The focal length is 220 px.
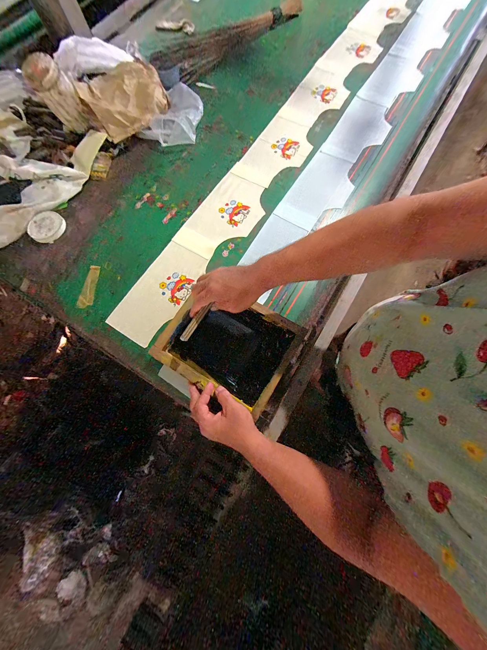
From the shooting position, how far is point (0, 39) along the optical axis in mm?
906

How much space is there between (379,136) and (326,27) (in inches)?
22.99

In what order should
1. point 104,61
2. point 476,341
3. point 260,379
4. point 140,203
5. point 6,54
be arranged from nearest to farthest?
point 476,341 → point 260,379 → point 140,203 → point 104,61 → point 6,54

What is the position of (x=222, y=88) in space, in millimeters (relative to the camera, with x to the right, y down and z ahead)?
(-72, -825, 773)

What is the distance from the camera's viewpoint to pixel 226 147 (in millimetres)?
676

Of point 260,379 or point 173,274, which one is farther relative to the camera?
point 173,274

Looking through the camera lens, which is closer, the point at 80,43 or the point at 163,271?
the point at 163,271

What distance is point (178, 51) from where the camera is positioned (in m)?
0.74

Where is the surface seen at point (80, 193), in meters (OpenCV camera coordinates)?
(-0.471, -0.381, 0.642)

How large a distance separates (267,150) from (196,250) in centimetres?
39.7

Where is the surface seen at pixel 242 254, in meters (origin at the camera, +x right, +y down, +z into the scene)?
(-0.004, -0.184, 0.580)

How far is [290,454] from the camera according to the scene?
0.40m

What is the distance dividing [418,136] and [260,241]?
819 millimetres

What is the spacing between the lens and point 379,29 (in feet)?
2.63

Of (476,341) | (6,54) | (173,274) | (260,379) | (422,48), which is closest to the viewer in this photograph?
(476,341)

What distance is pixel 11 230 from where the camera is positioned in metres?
0.59

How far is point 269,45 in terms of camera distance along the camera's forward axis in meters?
0.83

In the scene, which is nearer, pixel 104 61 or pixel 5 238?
pixel 5 238

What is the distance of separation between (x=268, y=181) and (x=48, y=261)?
2.113ft

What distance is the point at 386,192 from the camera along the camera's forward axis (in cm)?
73.7

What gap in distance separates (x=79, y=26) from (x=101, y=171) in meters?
0.61

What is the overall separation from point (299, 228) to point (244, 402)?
470 millimetres

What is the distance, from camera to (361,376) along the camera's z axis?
37.7 cm
